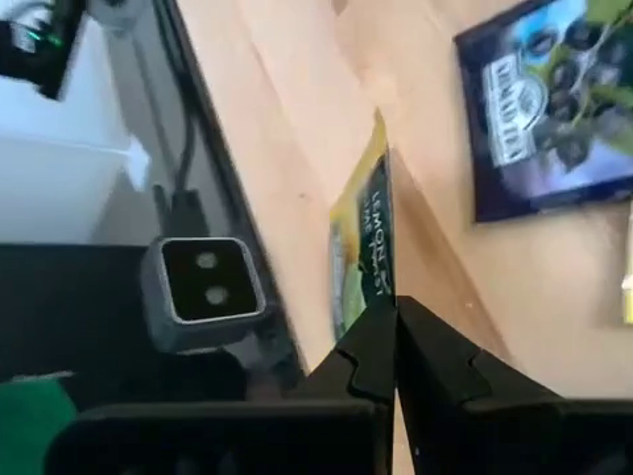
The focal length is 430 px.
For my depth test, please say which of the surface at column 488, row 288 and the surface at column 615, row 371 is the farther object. The surface at column 488, row 288.
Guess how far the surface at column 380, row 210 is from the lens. ~4.6 inches.
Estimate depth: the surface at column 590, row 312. ~4.1 inches.
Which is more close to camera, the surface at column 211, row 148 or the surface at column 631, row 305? The surface at column 631, row 305.
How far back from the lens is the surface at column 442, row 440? ~2.5 inches.
